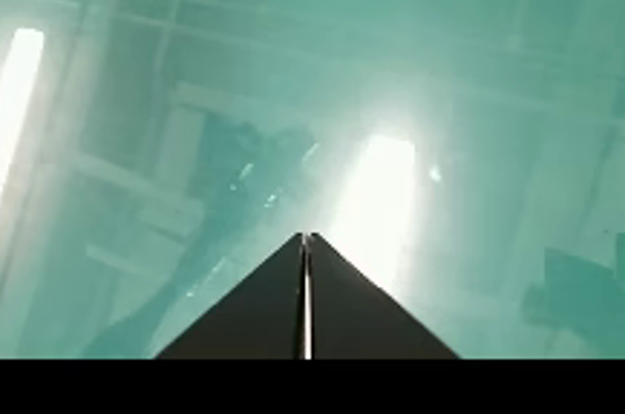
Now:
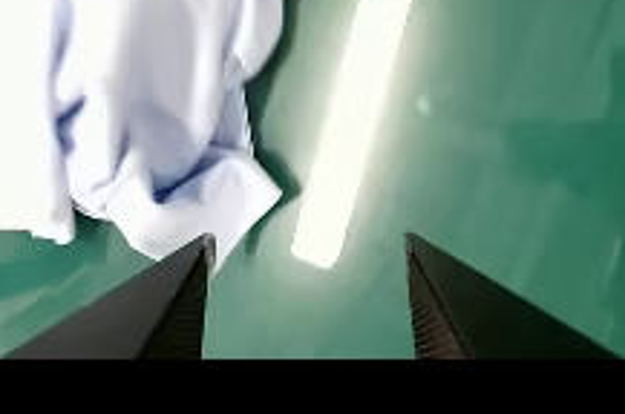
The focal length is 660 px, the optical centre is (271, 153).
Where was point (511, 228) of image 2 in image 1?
[516, 271]
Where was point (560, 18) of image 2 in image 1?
[541, 97]
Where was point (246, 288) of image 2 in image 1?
hidden
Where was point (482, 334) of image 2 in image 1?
on the gripper
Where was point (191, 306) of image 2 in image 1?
on the gripper
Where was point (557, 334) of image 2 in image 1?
on the gripper
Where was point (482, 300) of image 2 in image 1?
on the gripper
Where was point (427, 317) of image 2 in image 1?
on the gripper
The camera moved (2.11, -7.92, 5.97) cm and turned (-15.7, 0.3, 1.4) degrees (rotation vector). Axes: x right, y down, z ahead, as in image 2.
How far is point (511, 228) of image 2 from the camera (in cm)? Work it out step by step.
Same point in image 1: (516, 271)
Lens distortion: small
Without the rotation = (516, 271) rotated by (15.7, -0.3, -1.4) degrees = (510, 83)
Shift in y = 83 − 228 = -145 px
Pixels from centre = 83 − 153 = -70 px
Depth = (focal length × move down − pixels from centre × move ahead) / shift = (660 × (-7.92) − (-70) × 5.97) / (-145) = (-5227.2 − (-417.9)) / (-145) = -4809.3 / (-145) = 33.2 cm
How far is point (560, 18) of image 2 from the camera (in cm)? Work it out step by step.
Same point in image 1: (541, 97)
Lens distortion: small
Without the rotation = (541, 97) rotated by (15.7, -0.3, -1.4) degrees = (551, -101)
Shift in y = -101 − 18 = -119 px
Pixels from centre = -101 − 153 = -254 px
Depth = (focal length × move down − pixels from centre × move ahead) / shift = (660 × (-7.92) − (-254) × 5.97) / (-119) = (-5227.2 − (-1516.38)) / (-119) = -3710.82 / (-119) = 31.2 cm
